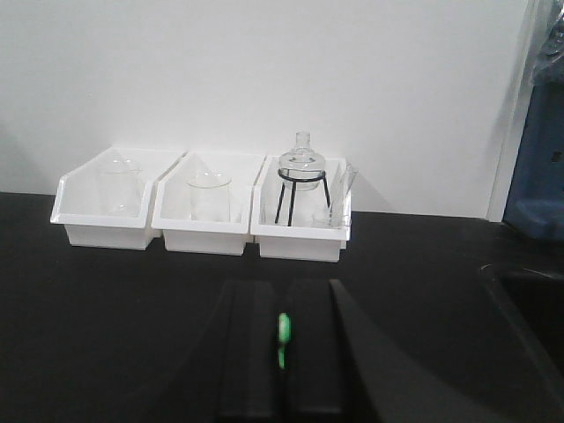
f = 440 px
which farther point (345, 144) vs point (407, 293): point (345, 144)
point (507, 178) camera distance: 0.82 m
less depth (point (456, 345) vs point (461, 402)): point (461, 402)
